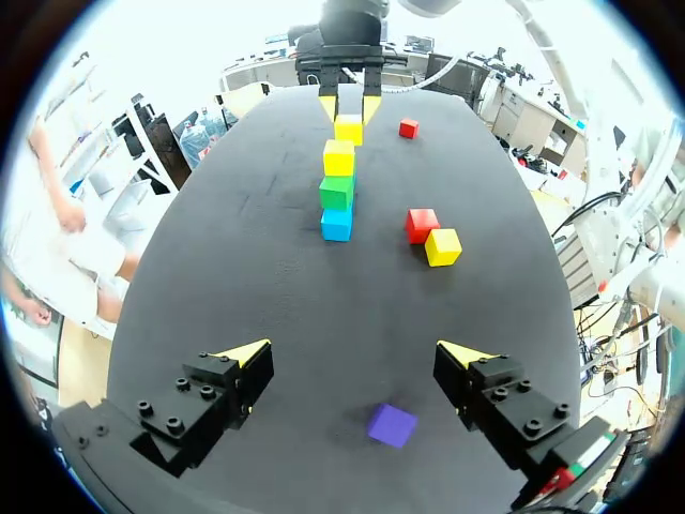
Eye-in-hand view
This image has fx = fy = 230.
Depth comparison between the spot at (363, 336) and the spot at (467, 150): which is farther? The spot at (467, 150), I'd say.
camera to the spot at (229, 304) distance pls 22.2 centimeters or so.
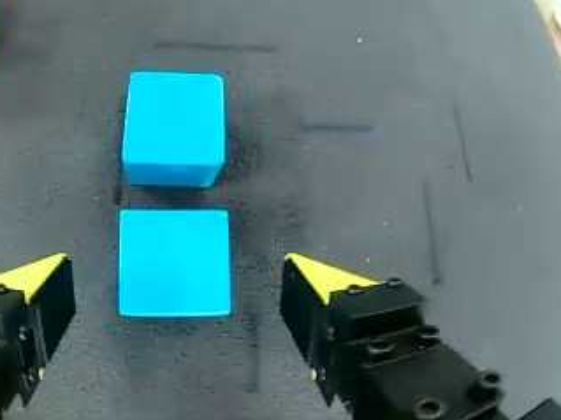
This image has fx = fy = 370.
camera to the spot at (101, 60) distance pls 12.8 centimeters or so.
